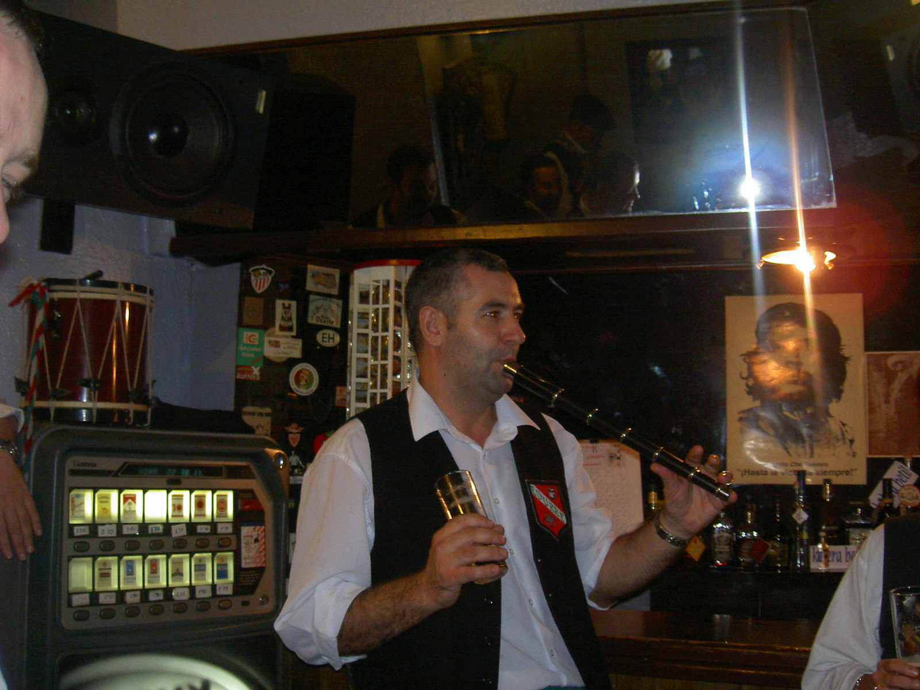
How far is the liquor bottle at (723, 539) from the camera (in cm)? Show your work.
Edge pixels: (723, 510), (721, 568)
Physical size: about 19.0 cm
Size in the image = sqrt((723 - 721)^2 + (568 - 510)^2) = 58 px
Focal length: about 1040 px
Depth = focal length * physical size / size in the image = 1040 * 19.0 / 58 = 340.7 cm
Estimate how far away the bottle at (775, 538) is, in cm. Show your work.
Edge pixels: (779, 498), (774, 568)
Physical size: about 22.9 cm
Size in the image = sqrt((779 - 774)^2 + (568 - 498)^2) = 70 px
Depth = focal length * physical size / size in the image = 1040 * 22.9 / 70 = 340.2 cm
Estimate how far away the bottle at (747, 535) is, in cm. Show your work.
Edge pixels: (750, 502), (745, 568)
Physical size: about 21.5 cm
Size in the image = sqrt((750 - 745)^2 + (568 - 502)^2) = 66 px
Depth = focal length * physical size / size in the image = 1040 * 21.5 / 66 = 338.8 cm
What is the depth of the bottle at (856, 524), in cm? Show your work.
Edge pixels: (850, 502), (860, 545)
Physical size: about 14.4 cm
Size in the image = sqrt((860 - 850)^2 + (545 - 502)^2) = 44 px
Depth = focal length * physical size / size in the image = 1040 * 14.4 / 44 = 340.4 cm
